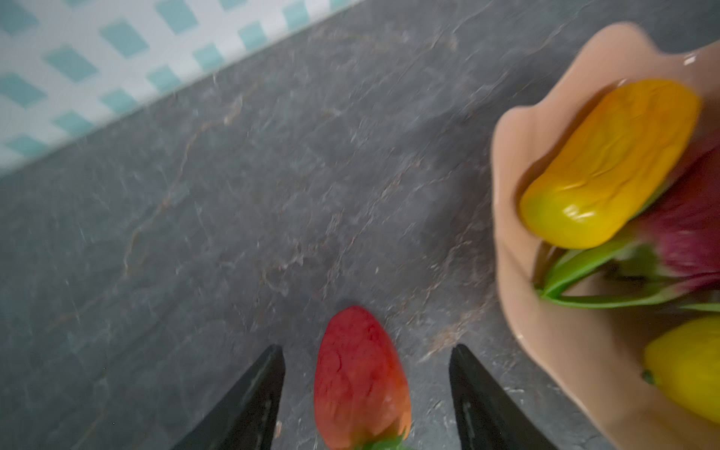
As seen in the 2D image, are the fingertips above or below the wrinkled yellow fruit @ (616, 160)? Below.
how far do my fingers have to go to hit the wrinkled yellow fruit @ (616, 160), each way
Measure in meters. 0.145 metres right, 0.051 metres up, 0.078 metres forward.
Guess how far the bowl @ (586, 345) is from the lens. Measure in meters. 0.139 metres.
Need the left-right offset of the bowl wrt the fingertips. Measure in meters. 0.124 metres right.
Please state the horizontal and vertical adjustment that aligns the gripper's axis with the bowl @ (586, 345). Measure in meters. 0.124 metres right, 0.034 metres down.
